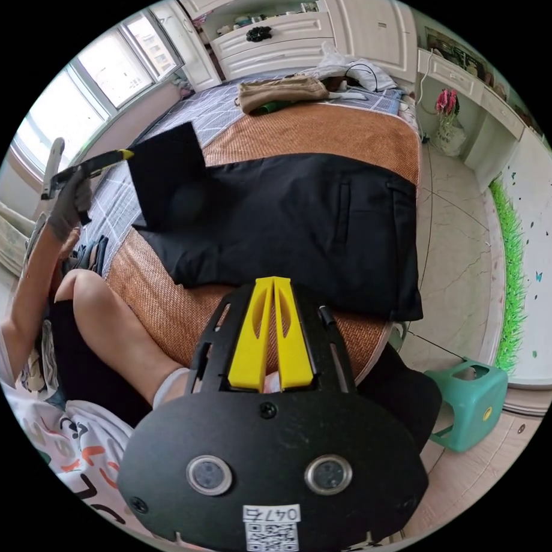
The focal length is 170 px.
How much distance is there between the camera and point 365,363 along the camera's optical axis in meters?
0.164

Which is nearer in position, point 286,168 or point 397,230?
point 397,230

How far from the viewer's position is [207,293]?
0.792 feet

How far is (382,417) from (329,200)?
0.850 ft

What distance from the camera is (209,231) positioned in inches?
10.86

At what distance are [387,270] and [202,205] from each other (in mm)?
332

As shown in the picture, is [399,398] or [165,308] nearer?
[399,398]

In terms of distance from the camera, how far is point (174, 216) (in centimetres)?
30.4

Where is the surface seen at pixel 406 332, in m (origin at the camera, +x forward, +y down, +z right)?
(0.546, 0.231, 0.542)

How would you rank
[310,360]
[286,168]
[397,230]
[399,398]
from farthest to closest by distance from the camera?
1. [286,168]
2. [397,230]
3. [399,398]
4. [310,360]

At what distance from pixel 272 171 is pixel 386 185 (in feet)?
0.644

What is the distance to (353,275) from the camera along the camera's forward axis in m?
0.196

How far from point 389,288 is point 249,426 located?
0.683 feet

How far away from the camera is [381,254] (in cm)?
19.6

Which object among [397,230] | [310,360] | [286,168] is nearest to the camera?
[310,360]

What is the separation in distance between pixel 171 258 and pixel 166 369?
19.2 cm

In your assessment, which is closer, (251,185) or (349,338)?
(349,338)

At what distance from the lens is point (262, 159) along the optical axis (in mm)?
295

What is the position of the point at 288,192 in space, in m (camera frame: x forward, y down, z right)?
(0.246, -0.132, 0.019)

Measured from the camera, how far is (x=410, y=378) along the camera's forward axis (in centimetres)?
16.2

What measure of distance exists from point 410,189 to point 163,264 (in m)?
0.461

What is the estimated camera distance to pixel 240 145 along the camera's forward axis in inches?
15.56

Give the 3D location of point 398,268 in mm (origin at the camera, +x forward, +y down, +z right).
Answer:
(185, -11, 160)
